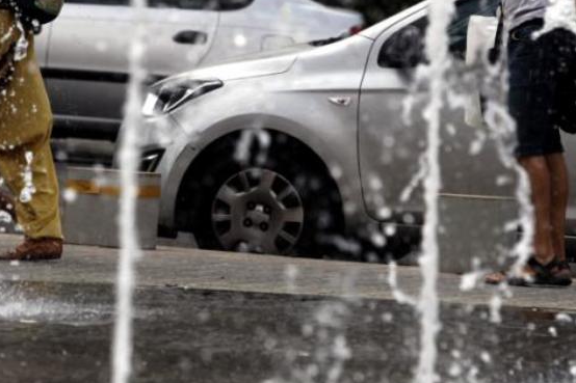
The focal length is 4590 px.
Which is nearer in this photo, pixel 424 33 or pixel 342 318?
pixel 342 318

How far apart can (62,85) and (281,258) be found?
8.68 m

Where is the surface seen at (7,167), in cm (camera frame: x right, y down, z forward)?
(-111, -9, 1821)

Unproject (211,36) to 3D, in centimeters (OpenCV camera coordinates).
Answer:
(-48, -97, 2875)

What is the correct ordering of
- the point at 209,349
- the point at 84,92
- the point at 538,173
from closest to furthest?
the point at 209,349 → the point at 538,173 → the point at 84,92

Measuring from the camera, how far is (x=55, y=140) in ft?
94.5

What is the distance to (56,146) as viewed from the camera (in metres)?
29.5

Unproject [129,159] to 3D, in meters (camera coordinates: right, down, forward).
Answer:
(-0.37, -0.08, 10.82)

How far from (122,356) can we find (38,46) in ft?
59.1

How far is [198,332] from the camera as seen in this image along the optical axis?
14.9 metres

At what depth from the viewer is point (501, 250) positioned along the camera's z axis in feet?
63.1

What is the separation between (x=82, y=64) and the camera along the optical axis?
2812cm

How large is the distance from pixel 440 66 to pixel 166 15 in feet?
56.1

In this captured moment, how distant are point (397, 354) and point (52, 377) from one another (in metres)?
1.77

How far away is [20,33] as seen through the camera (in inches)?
710

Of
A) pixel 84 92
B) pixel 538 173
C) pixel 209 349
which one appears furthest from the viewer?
pixel 84 92

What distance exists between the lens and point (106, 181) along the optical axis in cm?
2023

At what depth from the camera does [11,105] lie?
59.4 feet

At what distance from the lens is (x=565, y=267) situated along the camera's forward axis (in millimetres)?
18037

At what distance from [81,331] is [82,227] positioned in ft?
18.4

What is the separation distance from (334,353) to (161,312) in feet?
5.27

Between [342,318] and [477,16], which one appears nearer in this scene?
[342,318]
